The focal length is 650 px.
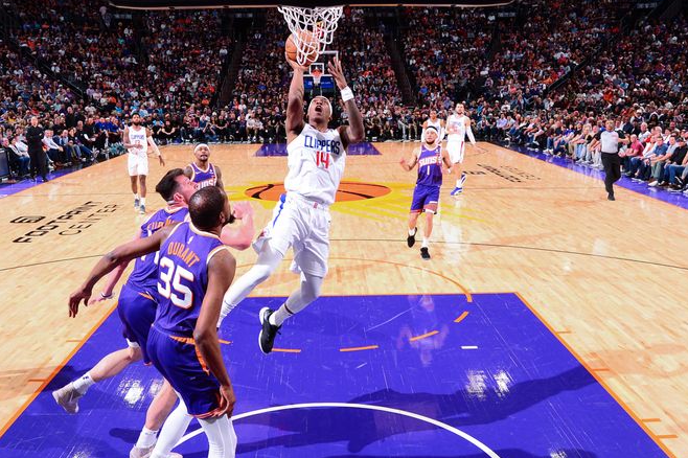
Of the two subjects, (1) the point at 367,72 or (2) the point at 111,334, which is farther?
(1) the point at 367,72

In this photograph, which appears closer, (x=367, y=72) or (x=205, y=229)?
(x=205, y=229)

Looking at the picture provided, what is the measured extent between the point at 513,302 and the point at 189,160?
16037 mm

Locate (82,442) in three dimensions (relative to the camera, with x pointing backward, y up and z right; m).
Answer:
(-4.52, -1.50, -1.84)

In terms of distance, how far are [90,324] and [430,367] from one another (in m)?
3.61

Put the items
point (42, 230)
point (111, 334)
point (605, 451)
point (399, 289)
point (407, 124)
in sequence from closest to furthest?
point (605, 451)
point (111, 334)
point (399, 289)
point (42, 230)
point (407, 124)

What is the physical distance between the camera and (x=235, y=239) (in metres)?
4.32

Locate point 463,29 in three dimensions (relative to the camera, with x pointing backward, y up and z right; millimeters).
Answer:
(-36016, 10843, 6518)

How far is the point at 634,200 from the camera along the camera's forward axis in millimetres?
14050

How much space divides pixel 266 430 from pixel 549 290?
4491 millimetres

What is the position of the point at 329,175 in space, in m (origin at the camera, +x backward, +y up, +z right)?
(-5.57, 0.46, -0.12)

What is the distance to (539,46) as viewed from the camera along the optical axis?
3369 cm

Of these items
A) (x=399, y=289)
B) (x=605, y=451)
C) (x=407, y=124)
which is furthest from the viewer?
(x=407, y=124)

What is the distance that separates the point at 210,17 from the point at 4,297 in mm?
31003

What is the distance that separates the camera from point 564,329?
6.64 meters

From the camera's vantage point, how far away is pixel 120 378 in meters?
5.55

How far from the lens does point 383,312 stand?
7124 mm

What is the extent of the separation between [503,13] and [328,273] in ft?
106

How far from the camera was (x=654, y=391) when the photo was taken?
5299mm

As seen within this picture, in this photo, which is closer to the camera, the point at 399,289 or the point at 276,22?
the point at 399,289

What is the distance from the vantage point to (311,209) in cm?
552

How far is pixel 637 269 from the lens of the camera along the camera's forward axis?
8.81 meters

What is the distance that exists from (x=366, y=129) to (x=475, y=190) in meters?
13.4
